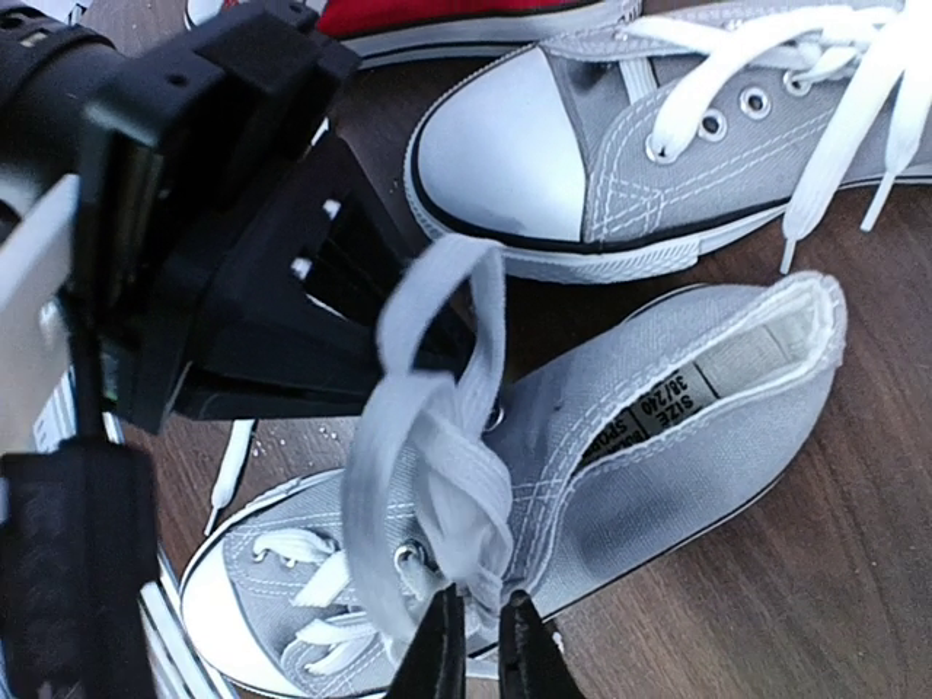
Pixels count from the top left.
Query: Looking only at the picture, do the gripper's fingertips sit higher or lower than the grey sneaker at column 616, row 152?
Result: lower
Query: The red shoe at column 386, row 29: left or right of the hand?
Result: left
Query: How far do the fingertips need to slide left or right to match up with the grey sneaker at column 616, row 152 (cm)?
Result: right 3.6 centimetres
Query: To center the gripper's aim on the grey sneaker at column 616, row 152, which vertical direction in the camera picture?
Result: up
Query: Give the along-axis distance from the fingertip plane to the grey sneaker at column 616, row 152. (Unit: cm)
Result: 6.8 centimetres
